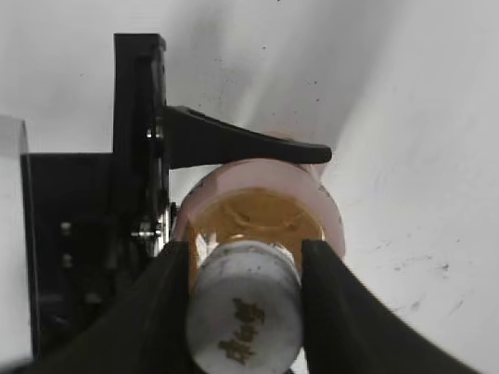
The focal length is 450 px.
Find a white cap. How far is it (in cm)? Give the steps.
Pixel: (244, 327)
Edges: (187, 313), (300, 313)
Size in pixels = 300 - 187 = 113 px
Real size ~ 2.7 cm
Distance = focal length * real size / size in pixels = 450 * 2.7 / 113 = 10.8 cm
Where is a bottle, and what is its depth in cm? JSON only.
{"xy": [246, 219], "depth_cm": 14.9}
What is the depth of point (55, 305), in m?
0.175
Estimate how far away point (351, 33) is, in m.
0.297
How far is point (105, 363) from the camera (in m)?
0.068
